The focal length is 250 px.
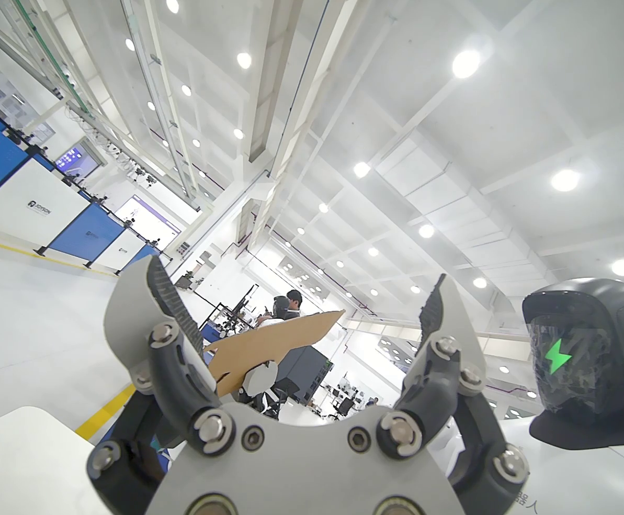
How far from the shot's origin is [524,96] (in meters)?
2.35

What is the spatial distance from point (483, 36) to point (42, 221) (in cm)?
547.5

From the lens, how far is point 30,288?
2336 mm

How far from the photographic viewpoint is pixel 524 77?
2224 mm

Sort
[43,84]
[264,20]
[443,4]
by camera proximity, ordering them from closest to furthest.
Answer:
[443,4]
[264,20]
[43,84]

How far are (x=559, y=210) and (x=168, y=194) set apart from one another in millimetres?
7531

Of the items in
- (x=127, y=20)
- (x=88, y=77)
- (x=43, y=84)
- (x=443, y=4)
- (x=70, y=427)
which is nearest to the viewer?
(x=70, y=427)

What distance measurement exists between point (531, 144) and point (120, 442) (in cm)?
372.2

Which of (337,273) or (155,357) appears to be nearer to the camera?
(155,357)

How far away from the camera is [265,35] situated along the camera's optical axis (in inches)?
112.70

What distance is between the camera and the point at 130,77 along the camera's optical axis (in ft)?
15.69

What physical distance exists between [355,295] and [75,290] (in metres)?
6.11

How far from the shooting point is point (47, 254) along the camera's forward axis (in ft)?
11.47

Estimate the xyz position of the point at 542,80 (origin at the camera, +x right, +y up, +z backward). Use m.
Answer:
(2.094, 1.610, -2.153)

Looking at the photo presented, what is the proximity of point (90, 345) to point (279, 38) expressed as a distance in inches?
160.21

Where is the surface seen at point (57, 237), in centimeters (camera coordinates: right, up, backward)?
(-382.7, 31.2, -345.9)

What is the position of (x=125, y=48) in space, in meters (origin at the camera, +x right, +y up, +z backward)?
(-3.376, 3.797, -4.214)

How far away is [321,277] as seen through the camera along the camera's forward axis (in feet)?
23.47

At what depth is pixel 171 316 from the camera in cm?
8.5

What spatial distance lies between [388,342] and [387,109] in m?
5.43

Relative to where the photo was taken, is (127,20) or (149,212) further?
(149,212)

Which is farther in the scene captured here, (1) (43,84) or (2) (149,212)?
(2) (149,212)

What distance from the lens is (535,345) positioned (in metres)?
0.40
